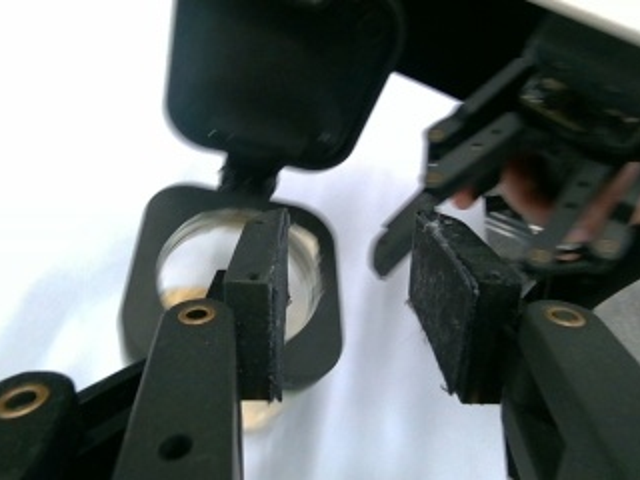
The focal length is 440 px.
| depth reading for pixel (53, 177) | 24 centimetres |
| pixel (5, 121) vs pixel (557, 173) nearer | pixel (557, 173) |
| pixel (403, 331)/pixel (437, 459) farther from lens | pixel (403, 331) |
